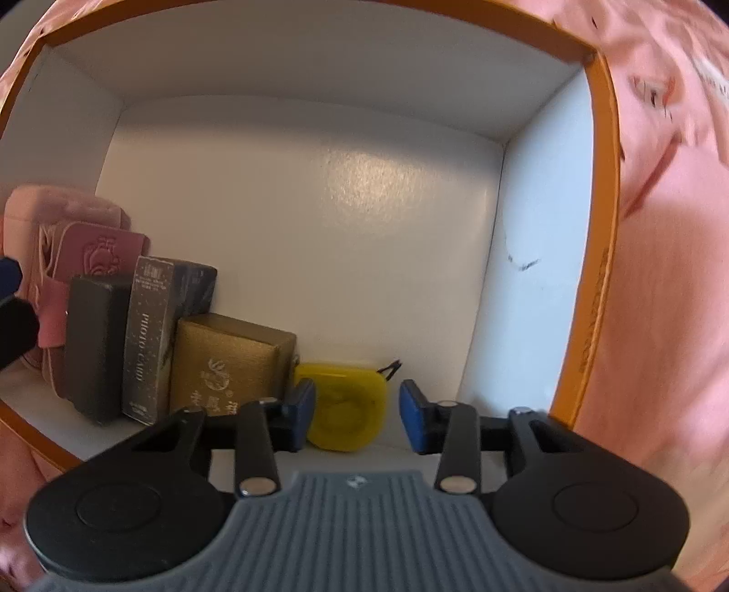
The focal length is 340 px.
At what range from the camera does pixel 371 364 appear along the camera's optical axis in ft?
0.637

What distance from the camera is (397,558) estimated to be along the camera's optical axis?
0.040m

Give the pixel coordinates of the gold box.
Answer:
[228,364]

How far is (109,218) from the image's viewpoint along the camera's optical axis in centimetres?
16.9

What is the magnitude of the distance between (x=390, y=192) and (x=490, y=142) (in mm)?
72

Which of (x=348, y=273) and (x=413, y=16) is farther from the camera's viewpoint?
(x=348, y=273)

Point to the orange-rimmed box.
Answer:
(606, 227)

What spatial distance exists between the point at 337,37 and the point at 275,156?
0.268 ft

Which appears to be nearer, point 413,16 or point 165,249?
point 413,16

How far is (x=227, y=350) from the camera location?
15.7 centimetres

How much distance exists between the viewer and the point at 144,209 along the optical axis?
7.51 inches

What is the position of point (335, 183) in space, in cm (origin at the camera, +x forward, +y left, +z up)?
(18.8, 1.1, 6.9)

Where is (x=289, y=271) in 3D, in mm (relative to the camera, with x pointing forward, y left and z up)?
(191, 36, 19)

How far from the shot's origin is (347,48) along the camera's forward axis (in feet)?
0.444

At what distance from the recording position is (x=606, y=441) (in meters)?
0.146

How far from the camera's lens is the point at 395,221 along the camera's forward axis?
18.8 cm

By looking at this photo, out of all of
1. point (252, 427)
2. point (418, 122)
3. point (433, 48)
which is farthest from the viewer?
point (418, 122)

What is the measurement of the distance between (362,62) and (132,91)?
0.168m

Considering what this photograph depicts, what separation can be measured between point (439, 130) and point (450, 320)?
11.4 centimetres
